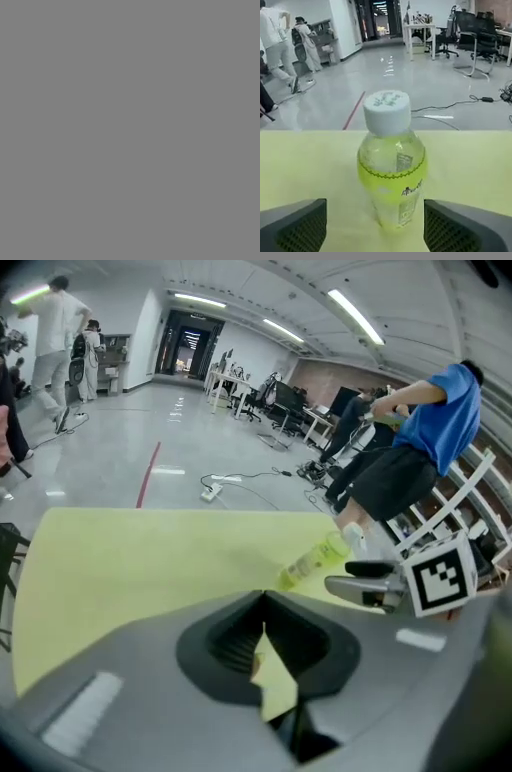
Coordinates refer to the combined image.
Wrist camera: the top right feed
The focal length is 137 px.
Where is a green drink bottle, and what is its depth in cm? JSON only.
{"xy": [391, 161], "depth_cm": 9.1}
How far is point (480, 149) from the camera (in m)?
0.29
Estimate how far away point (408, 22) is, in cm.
230.8
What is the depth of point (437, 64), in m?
2.35
